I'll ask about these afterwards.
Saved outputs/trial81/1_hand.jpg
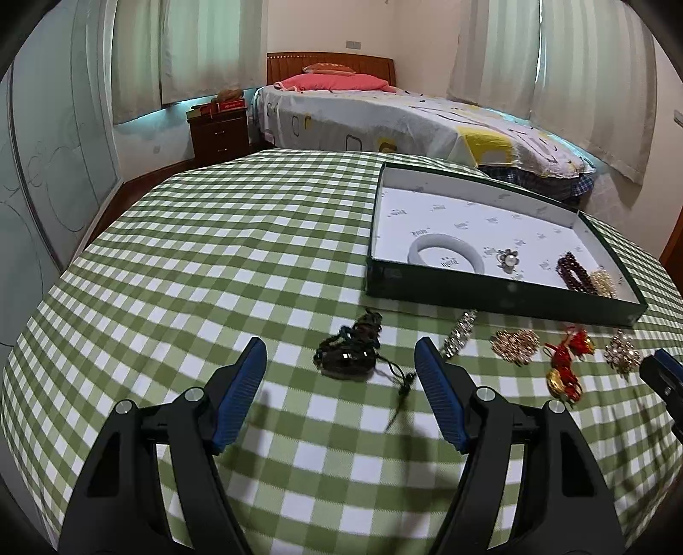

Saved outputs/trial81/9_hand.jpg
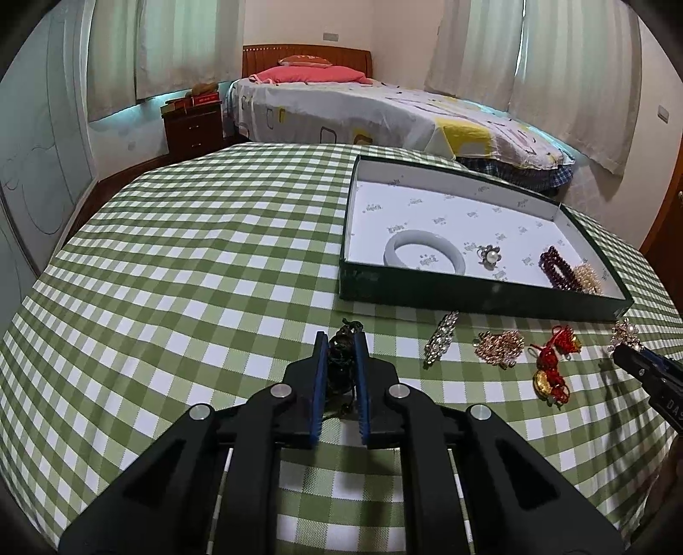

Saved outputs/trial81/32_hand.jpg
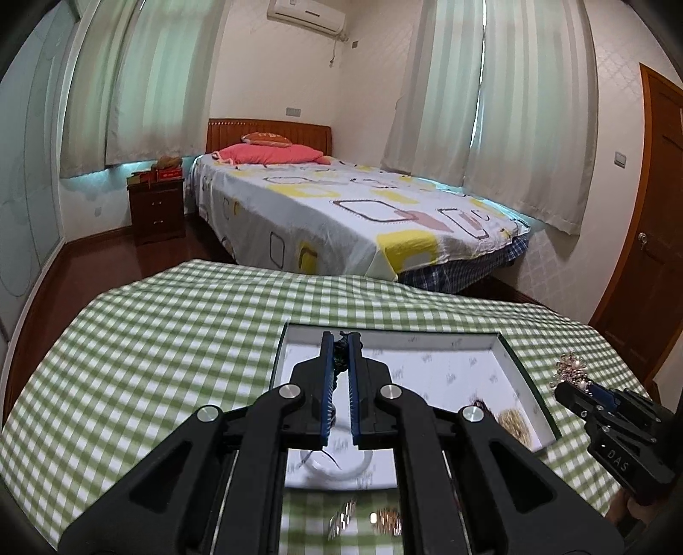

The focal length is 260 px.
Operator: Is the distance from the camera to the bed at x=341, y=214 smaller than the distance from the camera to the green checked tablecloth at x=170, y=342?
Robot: Nope.
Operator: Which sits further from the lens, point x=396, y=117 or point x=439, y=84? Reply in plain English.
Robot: Point x=396, y=117, it's more distant.
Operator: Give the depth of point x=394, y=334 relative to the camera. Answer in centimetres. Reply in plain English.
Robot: I'd estimate 34.1 cm.
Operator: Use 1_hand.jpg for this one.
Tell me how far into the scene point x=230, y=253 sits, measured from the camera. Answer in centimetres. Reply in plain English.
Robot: It's roughly 21.9 cm from the lens.
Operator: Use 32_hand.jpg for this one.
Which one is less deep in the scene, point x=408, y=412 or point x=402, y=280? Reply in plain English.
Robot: Going with point x=408, y=412.
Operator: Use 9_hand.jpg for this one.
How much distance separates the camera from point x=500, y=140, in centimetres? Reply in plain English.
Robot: Point x=500, y=140 sits about 57.2 cm away.
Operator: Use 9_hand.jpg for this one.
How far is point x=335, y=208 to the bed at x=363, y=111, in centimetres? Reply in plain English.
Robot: Just about 49.6 cm.
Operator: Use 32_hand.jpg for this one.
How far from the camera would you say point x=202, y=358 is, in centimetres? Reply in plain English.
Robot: That's 28.5 cm.
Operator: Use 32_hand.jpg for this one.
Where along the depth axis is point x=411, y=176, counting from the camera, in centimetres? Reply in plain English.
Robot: That's 189.6 cm.
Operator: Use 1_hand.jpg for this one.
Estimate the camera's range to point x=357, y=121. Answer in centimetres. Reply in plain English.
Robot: 72.2 cm or so.
